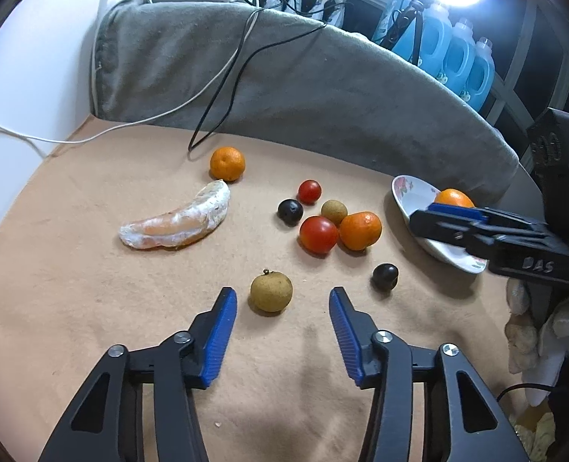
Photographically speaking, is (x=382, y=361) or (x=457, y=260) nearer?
(x=382, y=361)

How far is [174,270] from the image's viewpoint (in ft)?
0.492

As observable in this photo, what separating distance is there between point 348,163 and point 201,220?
25.6 centimetres

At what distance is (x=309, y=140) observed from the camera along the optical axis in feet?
1.049

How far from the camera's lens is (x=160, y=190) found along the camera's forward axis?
19.6 cm

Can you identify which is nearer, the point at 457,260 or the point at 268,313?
the point at 268,313

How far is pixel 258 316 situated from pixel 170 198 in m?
0.131

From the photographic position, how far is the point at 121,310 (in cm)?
11.5

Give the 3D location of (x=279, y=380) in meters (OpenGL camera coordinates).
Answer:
(-0.003, -0.089, -0.118)

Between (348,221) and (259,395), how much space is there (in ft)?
0.507

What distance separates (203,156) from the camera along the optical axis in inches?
9.88

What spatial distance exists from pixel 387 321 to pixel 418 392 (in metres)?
0.069

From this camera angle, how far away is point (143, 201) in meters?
0.180

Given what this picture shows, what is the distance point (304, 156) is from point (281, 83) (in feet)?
0.352

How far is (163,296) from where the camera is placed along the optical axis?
134 millimetres

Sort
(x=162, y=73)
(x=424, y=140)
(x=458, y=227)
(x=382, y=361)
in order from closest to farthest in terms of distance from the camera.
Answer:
1. (x=382, y=361)
2. (x=458, y=227)
3. (x=162, y=73)
4. (x=424, y=140)

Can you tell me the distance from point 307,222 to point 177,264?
107 mm

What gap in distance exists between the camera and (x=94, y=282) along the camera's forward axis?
0.388 feet

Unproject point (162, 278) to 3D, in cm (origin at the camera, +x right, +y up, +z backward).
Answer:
(-8.4, -3.2, -14.2)

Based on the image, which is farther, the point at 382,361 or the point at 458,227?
the point at 458,227

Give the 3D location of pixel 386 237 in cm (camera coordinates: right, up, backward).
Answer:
(11.4, -0.7, -24.5)

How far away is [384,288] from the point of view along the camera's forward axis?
0.610ft

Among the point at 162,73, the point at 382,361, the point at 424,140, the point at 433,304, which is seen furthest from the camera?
the point at 424,140
